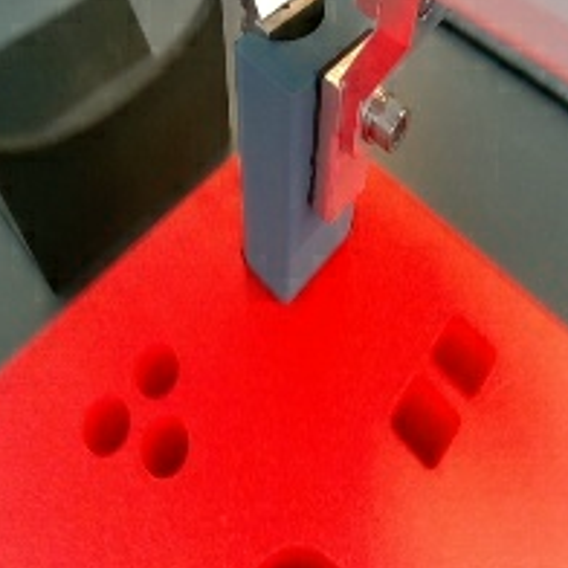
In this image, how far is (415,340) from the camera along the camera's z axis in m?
0.16

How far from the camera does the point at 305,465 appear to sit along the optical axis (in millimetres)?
142

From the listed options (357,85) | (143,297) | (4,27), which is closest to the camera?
(357,85)

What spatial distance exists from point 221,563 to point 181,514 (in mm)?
16

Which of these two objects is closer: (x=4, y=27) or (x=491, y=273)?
(x=491, y=273)

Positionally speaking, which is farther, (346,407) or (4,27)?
(4,27)

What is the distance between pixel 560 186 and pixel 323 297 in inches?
7.03

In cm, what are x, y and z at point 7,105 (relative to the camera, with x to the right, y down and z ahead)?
(-15.4, -7.4, 24.6)

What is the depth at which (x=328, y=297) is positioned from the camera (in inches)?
6.60

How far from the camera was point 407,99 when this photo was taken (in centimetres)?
28.8

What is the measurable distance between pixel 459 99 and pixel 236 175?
17.4 cm

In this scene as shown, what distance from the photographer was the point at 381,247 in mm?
178

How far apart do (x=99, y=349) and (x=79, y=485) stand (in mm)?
34

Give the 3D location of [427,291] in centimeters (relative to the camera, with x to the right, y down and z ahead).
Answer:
(5.3, 0.2, 17.0)

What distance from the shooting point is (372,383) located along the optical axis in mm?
154

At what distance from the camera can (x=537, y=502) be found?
13.9 centimetres

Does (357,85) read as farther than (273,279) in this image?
No

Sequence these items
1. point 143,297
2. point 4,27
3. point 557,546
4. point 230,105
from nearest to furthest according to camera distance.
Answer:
point 557,546
point 143,297
point 230,105
point 4,27

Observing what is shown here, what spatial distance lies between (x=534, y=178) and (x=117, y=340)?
0.780ft

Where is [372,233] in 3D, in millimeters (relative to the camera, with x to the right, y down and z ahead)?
(35, -15, 180)

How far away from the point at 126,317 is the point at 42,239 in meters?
0.07

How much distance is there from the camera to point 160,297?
166 millimetres

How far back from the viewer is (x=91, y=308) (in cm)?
16.3
